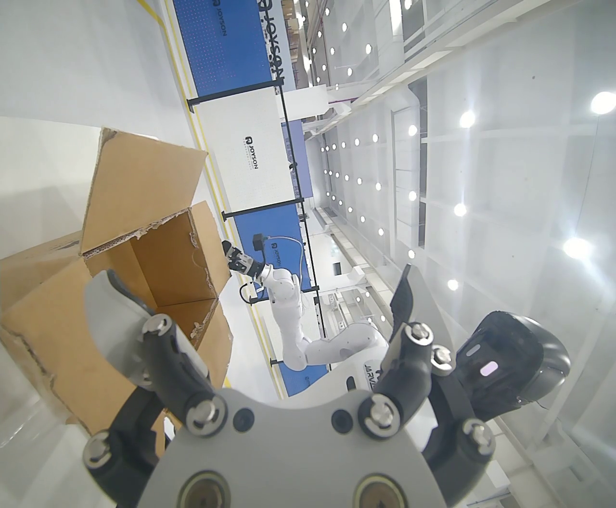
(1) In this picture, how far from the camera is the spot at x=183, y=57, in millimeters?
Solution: 2362 mm
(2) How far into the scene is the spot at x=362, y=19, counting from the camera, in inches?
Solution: 238.5 in
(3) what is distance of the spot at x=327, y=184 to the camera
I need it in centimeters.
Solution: 897.1 cm
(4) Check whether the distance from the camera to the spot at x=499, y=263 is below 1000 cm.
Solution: yes
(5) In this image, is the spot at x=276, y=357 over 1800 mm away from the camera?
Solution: yes
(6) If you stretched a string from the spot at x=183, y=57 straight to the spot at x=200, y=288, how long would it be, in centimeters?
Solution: 304.7 cm
